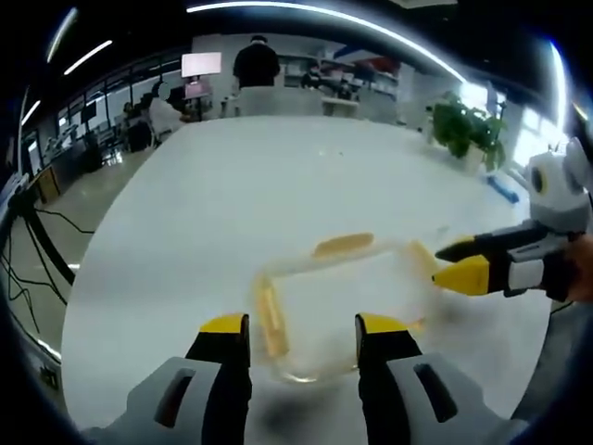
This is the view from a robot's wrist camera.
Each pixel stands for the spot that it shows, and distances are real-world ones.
What's the length of the vector from pixel x=448, y=273 to pixel x=414, y=179?
12.4 inches

What's the length of the vector from pixel x=243, y=189 to pixel x=350, y=253?
7.3 inches

What's the length of the vector from pixel x=144, y=221 to pixel x=261, y=184?
7.7 inches

For my depth test, please say which of pixel x=185, y=224 and pixel x=243, y=189 is the farther object.
pixel x=243, y=189

